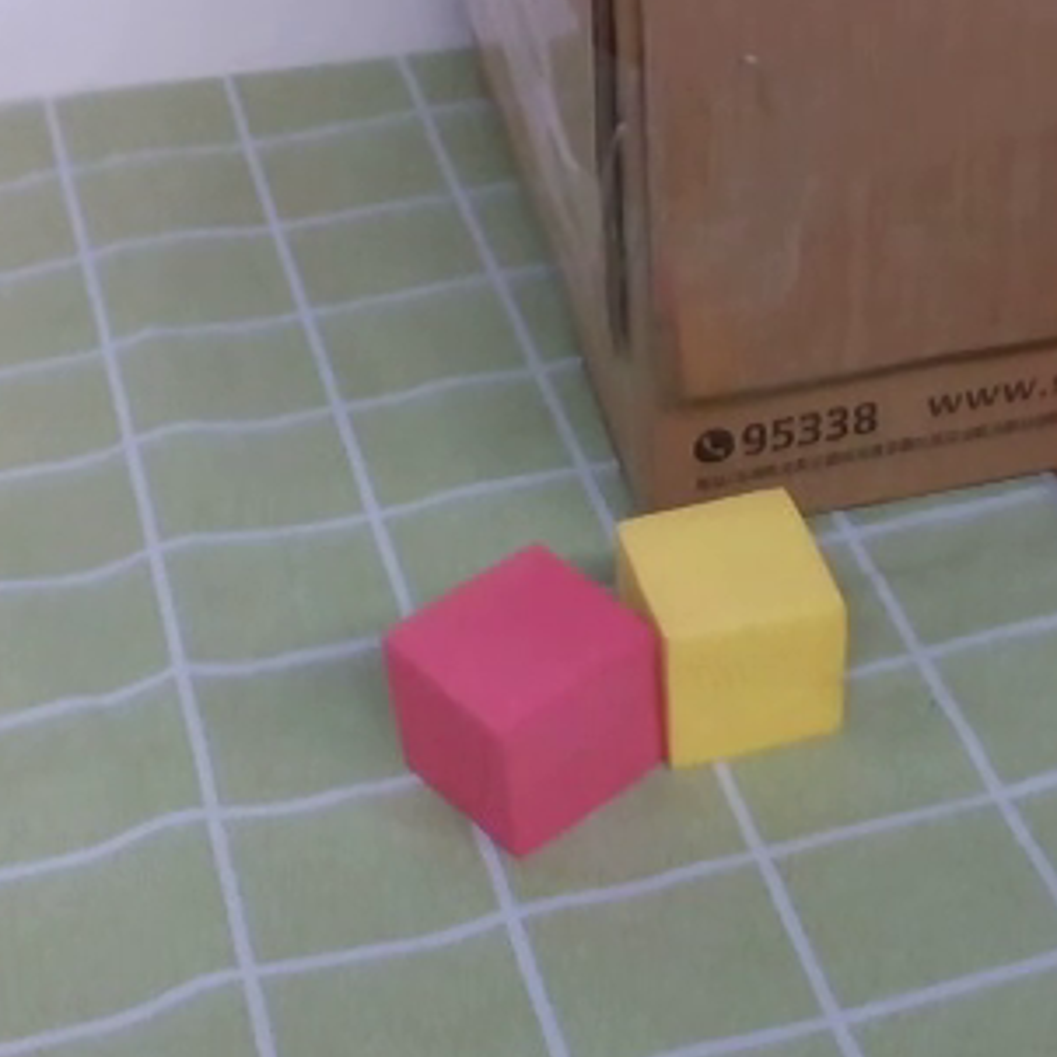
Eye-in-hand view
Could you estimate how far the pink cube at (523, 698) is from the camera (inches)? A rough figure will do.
15 in from the camera.
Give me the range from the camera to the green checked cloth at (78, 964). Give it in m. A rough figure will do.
The green checked cloth at (78, 964) sits about 0.39 m away.
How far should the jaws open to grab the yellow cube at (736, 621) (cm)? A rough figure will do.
4 cm, roughly.
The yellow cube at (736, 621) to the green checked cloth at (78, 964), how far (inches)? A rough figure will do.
It comes to 5 in.
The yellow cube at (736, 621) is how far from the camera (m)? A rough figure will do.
Depth: 0.40 m.
